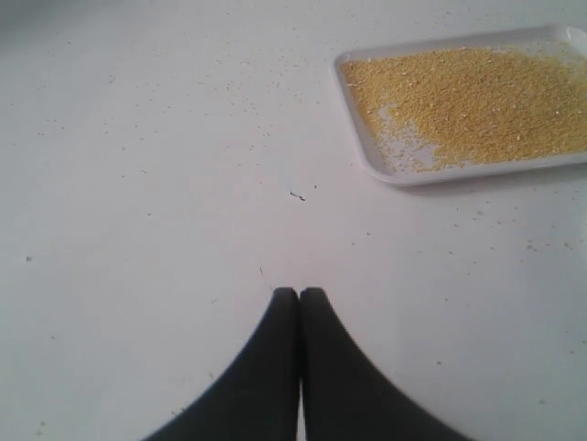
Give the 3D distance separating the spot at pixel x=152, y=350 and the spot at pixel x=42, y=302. About 8.3 cm.
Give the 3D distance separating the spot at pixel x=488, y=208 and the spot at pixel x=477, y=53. About 19.7 cm.
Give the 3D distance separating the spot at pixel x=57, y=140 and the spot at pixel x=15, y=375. About 21.3 cm.
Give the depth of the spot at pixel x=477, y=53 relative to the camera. About 43.6 cm.
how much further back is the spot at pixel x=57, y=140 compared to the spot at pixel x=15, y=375 About 13.7 cm.
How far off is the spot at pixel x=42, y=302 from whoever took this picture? About 28.6 cm.
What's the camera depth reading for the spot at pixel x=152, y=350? About 26.2 cm.
